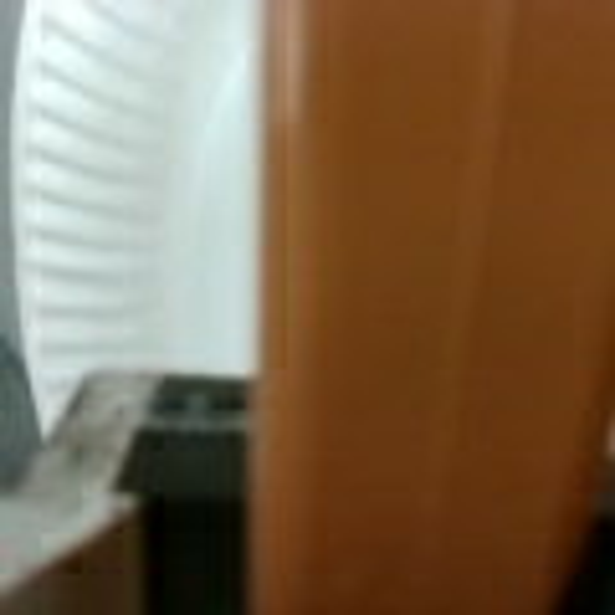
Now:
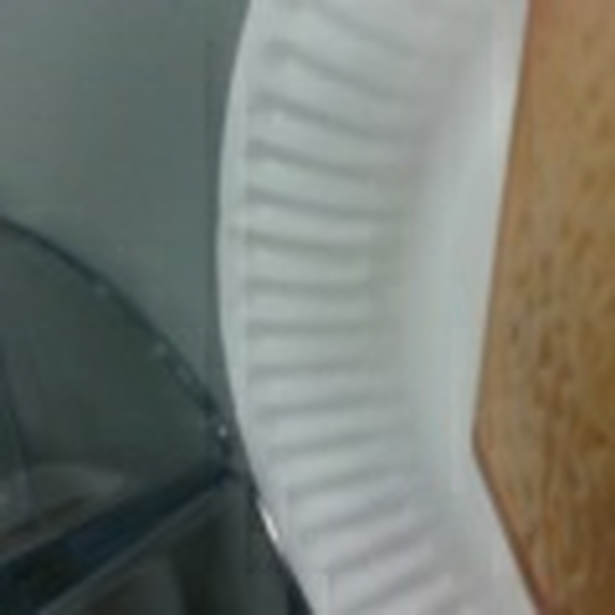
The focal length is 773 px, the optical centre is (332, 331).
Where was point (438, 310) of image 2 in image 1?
[192, 330]
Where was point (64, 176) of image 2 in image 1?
out of view
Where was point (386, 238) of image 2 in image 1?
[145, 268]
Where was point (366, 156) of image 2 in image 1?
[118, 198]
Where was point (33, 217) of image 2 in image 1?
out of view
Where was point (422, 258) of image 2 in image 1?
[176, 285]
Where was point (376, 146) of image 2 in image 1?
[125, 189]
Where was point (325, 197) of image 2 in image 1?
[91, 233]
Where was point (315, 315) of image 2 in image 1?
[93, 336]
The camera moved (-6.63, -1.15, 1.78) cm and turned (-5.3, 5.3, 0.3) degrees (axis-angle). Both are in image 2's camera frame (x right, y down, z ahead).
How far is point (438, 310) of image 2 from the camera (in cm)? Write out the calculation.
Same point in image 1: (192, 330)
Lens distortion: small
Corrected for the turn = (192, 330) rotated by (5.3, -5.3, -0.3) degrees = (116, 258)
Shift in x = 116 - 438 = -322 px
Pixels from centre = 116 - 332 = -216 px
Depth = (focal length × move right - pixels from centre × move ahead) / shift = (773 × (-6.63) - (-216) × 1.78) / (-322) = (-5124.99 - (-384.48)) / (-322) = -4740.51 / (-322) = 14.7 cm
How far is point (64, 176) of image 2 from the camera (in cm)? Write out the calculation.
Same point in image 1: out of view, so can't triangulate
Depth ≈ 20.9 cm
